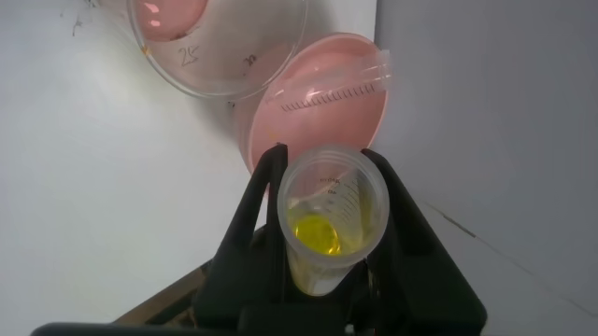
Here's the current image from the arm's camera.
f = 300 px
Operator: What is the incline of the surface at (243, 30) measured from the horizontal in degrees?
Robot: 0°
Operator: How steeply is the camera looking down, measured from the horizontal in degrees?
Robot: 37°
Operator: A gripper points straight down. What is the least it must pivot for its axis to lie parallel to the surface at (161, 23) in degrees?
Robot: 89°
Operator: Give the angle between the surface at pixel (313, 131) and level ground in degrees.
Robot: 43°
